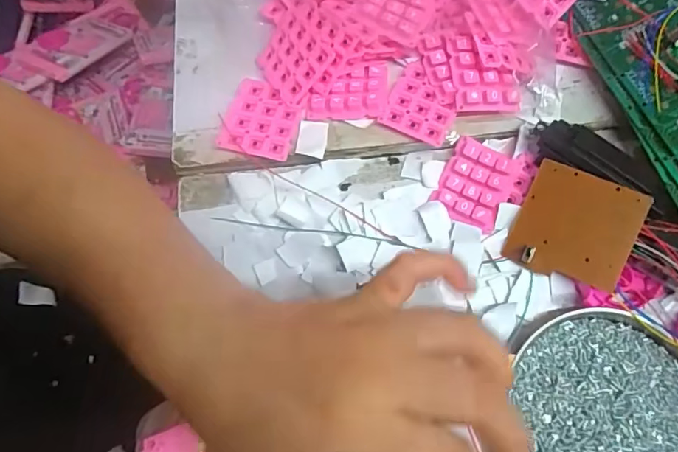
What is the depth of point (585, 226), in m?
0.333
